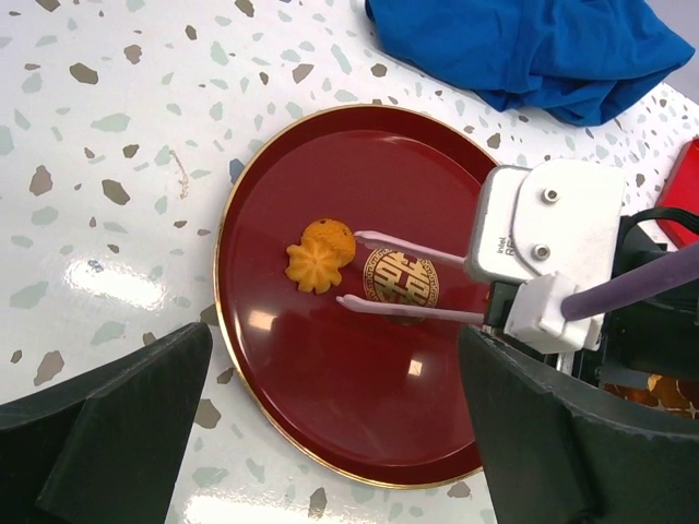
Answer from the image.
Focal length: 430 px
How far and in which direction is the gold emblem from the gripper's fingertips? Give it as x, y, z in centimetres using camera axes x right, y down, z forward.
(4.5, -1.4, 20.5)
